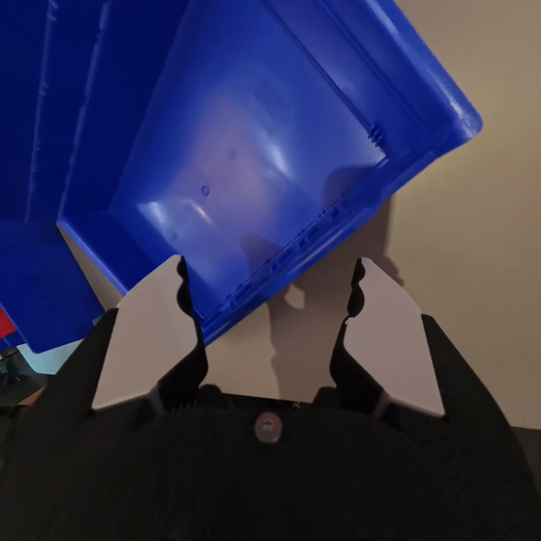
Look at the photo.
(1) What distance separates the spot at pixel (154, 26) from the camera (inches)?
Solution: 6.6 inches.
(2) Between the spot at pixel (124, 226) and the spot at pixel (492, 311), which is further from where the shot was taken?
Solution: The spot at pixel (124, 226).
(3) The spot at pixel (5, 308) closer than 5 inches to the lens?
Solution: Nope.
